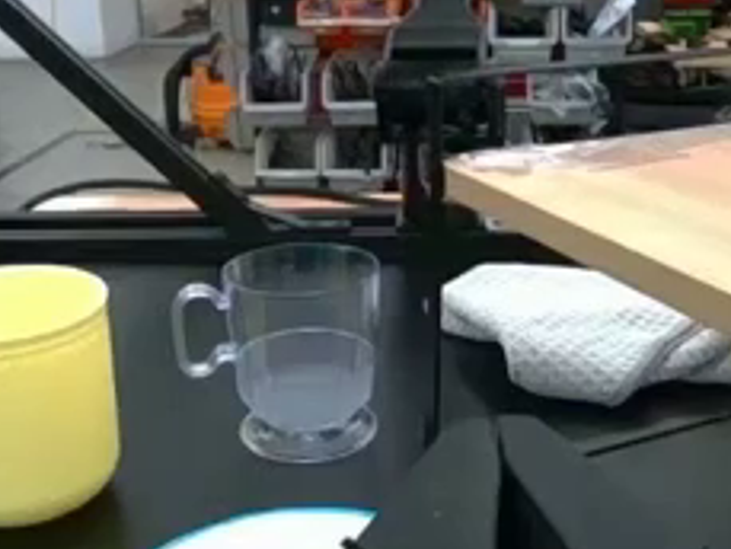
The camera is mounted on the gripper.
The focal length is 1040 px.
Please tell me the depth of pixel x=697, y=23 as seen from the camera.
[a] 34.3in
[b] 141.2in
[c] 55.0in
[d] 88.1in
[d]

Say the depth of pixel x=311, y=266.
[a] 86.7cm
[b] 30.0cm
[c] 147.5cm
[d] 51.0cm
[d]

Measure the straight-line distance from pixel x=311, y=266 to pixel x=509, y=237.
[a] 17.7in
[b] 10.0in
[b]

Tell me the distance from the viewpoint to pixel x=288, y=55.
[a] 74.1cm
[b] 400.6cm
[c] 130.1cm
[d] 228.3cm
[d]

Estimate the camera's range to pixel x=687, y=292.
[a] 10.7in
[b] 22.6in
[a]

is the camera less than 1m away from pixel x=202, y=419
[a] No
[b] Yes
[b]

